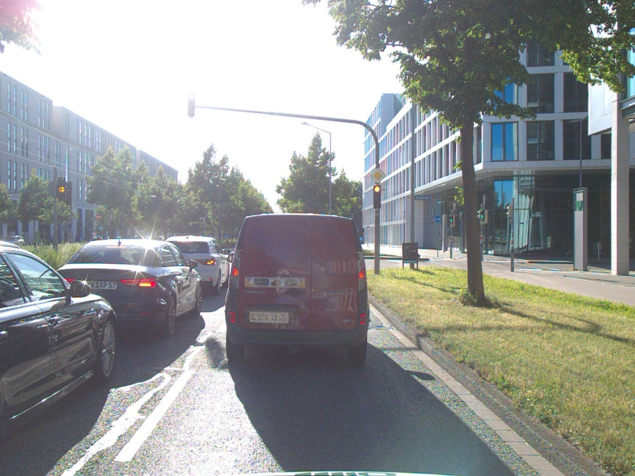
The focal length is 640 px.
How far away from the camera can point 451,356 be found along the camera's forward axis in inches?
311

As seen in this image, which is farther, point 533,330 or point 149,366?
point 533,330

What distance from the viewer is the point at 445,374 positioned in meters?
7.45

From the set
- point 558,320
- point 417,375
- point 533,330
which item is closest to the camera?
point 417,375

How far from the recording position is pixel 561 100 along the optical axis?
48.6 m

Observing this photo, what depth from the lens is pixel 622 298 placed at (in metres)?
18.1

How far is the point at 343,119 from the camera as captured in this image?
77.3 ft

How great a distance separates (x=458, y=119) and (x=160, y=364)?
9226 mm

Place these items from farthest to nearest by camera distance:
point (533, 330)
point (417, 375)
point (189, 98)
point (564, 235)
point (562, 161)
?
point (564, 235) > point (562, 161) > point (189, 98) > point (533, 330) > point (417, 375)

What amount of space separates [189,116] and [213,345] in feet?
50.7

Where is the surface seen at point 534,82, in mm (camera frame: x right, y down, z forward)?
(4684, -3192, 13843)

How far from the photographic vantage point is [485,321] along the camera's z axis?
409 inches

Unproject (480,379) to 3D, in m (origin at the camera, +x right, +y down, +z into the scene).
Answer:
(1.69, 1.40, 6.69)

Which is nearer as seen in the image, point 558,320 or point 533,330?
point 533,330

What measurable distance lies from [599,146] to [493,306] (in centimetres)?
3982

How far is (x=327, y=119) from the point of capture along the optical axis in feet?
77.4

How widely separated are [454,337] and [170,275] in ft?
13.5

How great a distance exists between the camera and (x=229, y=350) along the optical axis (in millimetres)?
8124

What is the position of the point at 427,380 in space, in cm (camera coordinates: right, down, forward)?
(122, 151, 710)

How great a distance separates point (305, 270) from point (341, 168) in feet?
206

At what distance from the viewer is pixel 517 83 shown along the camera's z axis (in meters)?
13.5

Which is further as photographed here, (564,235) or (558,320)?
(564,235)

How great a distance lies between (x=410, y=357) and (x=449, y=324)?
2007mm
